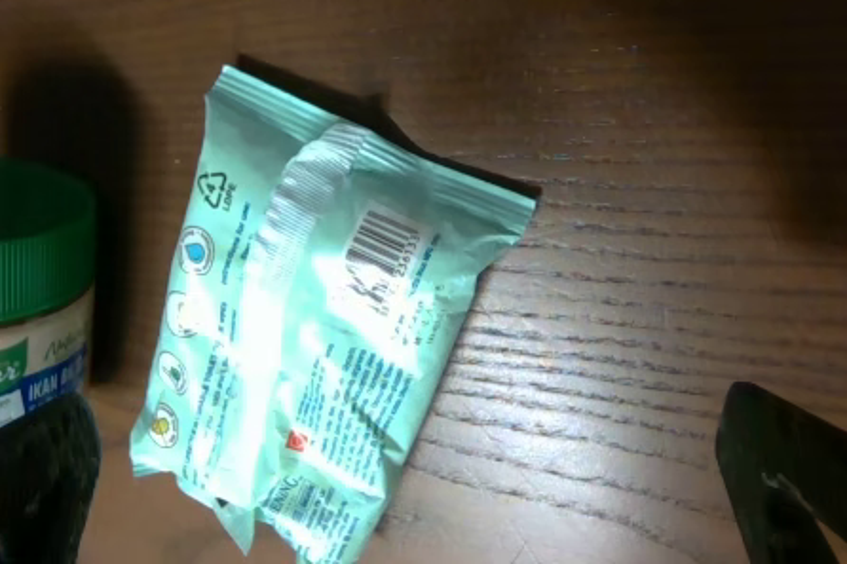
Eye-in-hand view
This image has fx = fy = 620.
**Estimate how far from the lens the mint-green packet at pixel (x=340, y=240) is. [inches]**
Depth: 5.6 inches.

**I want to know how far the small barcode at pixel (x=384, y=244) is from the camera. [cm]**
The depth is 14.0 centimetres.

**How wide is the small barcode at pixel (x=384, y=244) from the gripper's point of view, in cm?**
About 1.4 centimetres.

